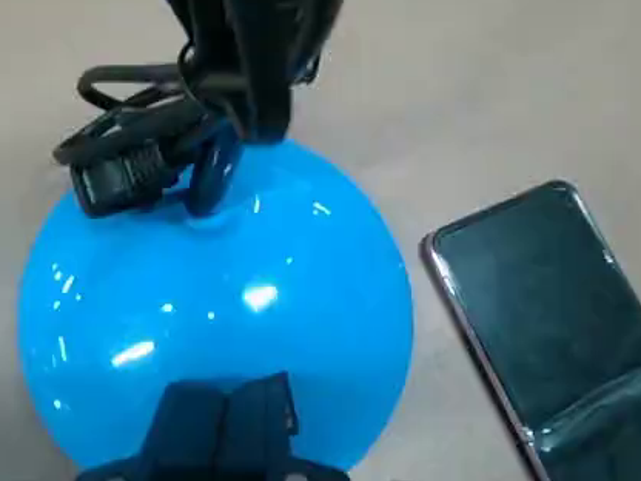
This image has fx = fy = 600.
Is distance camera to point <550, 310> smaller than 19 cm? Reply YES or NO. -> NO
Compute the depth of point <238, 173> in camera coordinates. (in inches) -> Maybe 8.4 in.
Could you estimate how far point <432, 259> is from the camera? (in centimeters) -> 23.9 cm or so.
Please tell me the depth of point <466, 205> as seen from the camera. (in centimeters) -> Point <466, 205> sits about 25.4 cm away.
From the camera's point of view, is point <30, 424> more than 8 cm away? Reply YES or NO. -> YES
